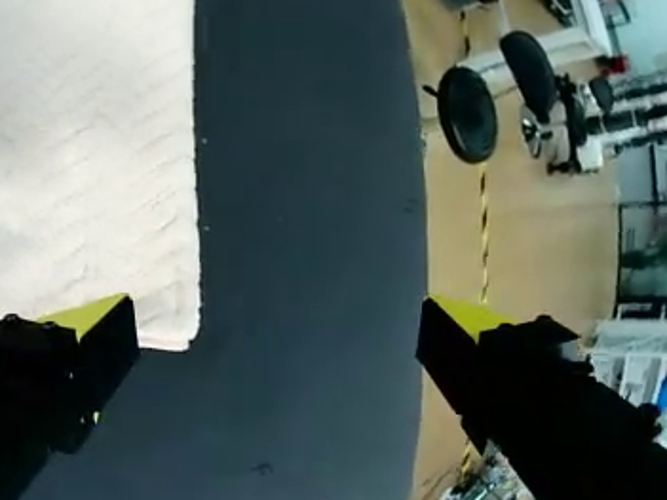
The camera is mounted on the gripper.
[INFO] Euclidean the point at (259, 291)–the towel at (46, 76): 205 mm
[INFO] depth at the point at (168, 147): 236 mm
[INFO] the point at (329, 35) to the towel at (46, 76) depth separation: 131 mm
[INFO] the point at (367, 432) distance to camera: 370 mm
